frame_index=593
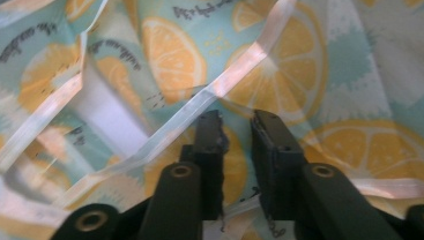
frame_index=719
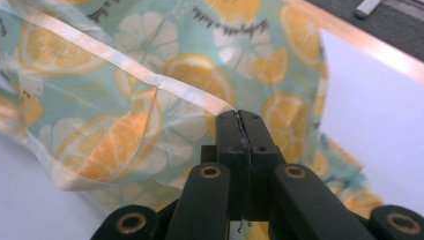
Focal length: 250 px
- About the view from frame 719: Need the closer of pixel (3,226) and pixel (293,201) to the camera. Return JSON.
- {"answer": "pixel (293,201)"}
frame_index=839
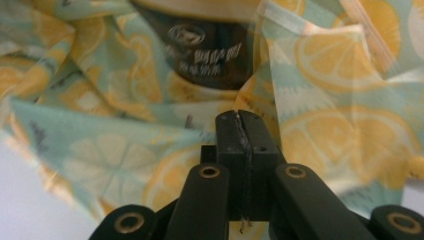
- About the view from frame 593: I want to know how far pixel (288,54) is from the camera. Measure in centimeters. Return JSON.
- {"answer_cm": 10.2}
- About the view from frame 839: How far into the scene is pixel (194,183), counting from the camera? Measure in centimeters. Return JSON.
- {"answer_cm": 6.8}
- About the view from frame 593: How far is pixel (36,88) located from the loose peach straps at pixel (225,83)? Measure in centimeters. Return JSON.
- {"answer_cm": 8.1}
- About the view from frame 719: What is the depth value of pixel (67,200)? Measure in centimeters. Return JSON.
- {"answer_cm": 27.0}
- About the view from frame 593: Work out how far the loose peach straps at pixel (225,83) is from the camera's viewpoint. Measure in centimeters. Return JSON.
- {"answer_cm": 9.4}
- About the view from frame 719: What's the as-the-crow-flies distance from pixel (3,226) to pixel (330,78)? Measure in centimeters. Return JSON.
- {"answer_cm": 41.4}
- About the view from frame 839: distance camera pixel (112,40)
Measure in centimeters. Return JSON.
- {"answer_cm": 17.4}
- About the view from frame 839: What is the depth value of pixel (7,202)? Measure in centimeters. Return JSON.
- {"answer_cm": 18.0}
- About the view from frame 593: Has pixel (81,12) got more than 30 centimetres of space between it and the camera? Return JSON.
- {"answer": false}
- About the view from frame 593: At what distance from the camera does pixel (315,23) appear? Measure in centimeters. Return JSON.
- {"answer_cm": 9.1}
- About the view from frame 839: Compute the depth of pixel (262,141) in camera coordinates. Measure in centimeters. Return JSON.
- {"answer_cm": 8.5}
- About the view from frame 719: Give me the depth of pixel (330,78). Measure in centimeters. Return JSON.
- {"answer_cm": 33.4}
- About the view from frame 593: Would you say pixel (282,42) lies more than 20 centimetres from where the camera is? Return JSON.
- {"answer": false}
